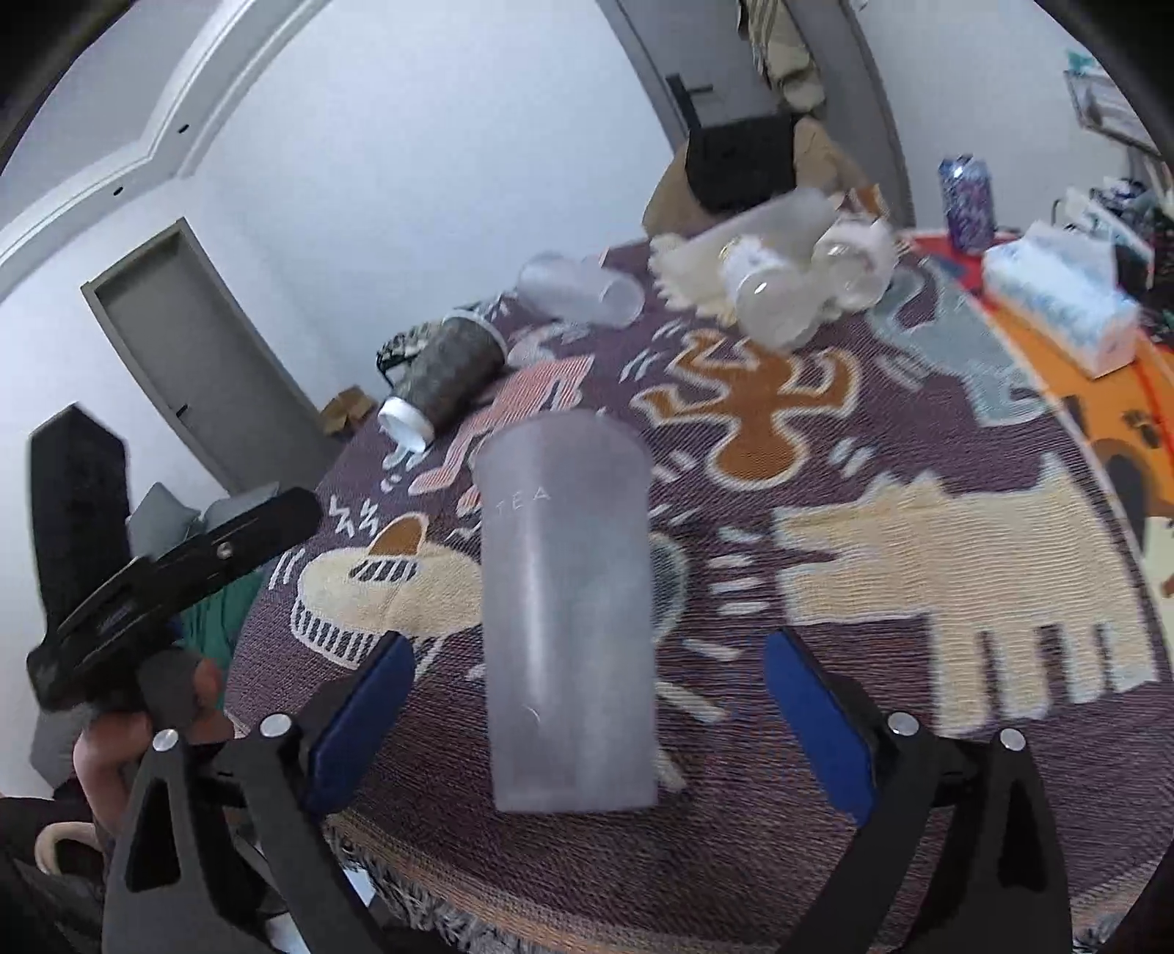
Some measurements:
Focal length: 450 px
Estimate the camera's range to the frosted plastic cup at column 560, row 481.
about 7 in
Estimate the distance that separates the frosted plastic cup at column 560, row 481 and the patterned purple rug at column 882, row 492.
about 6 in
